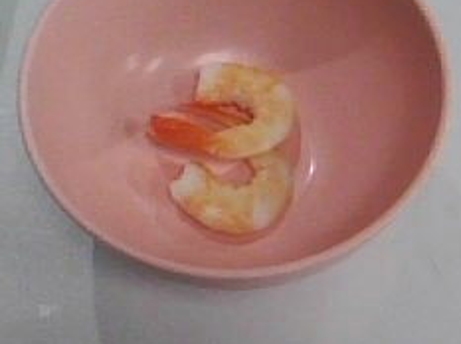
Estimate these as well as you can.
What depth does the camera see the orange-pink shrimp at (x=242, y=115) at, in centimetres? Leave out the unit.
34.9
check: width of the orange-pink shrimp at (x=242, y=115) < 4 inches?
yes
